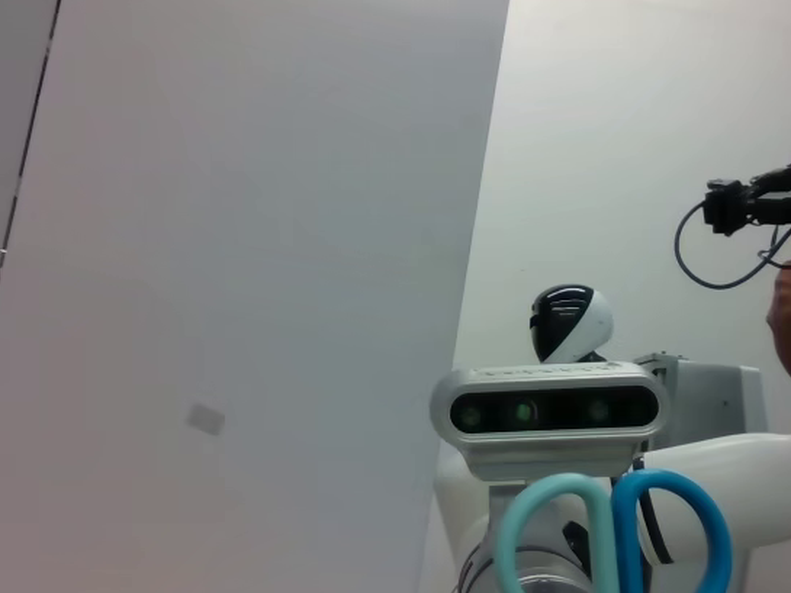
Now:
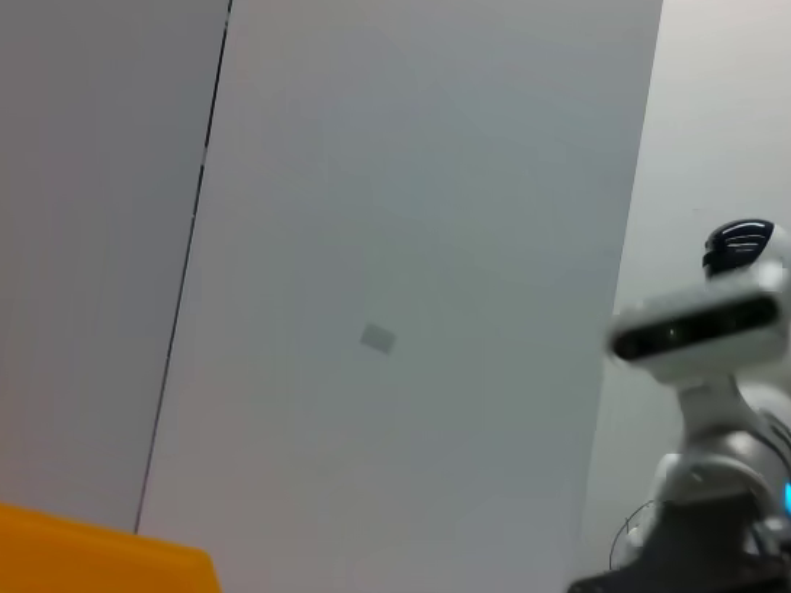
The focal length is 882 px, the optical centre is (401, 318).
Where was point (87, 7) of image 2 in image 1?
out of view
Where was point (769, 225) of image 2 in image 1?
[589, 290]
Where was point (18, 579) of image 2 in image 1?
out of view
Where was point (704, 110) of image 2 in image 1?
[530, 178]
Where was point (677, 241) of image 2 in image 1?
[505, 301]
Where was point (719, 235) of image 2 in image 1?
[544, 299]
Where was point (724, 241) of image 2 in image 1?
[549, 304]
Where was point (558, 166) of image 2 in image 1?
[396, 244]
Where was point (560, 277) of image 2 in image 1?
[398, 357]
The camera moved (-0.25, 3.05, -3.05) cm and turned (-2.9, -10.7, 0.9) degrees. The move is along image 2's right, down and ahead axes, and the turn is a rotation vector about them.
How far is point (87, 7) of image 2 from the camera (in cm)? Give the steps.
Match in image 1: out of view, so can't triangulate
Depth by eye ≈ 65.2 cm
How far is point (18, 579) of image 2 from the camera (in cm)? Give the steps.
Match in image 1: out of view, so can't triangulate
Depth by eye ≈ 52.1 cm
